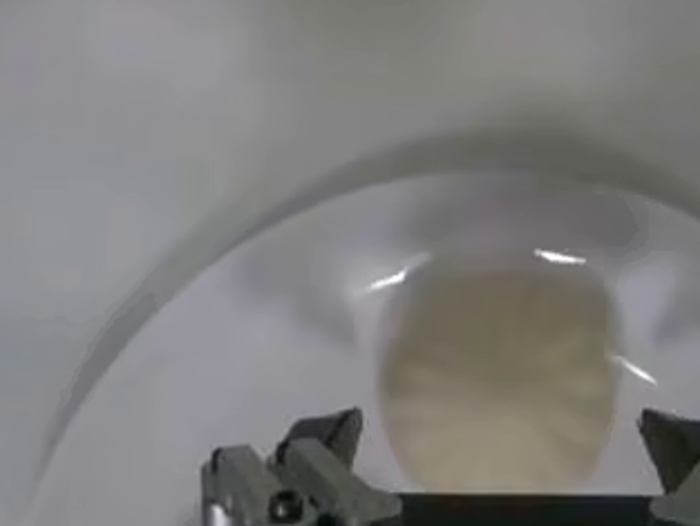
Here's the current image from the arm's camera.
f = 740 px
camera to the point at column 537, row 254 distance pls Roughly 0.258 m
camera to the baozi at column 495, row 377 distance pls Roughly 0.262 m
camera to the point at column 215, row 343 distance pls Roughly 0.267 m
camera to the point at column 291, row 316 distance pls Roughly 0.266 m
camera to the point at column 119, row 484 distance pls Roughly 0.266 m
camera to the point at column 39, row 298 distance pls Roughly 0.284 m
